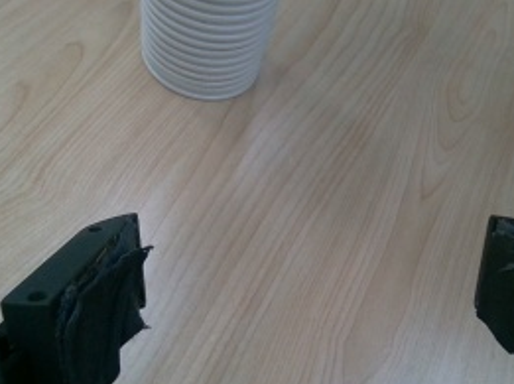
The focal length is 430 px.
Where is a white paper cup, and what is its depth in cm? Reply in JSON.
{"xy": [205, 32], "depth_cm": 21.0}
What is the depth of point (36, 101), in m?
0.226
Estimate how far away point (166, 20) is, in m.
0.211
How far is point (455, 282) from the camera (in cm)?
23.3
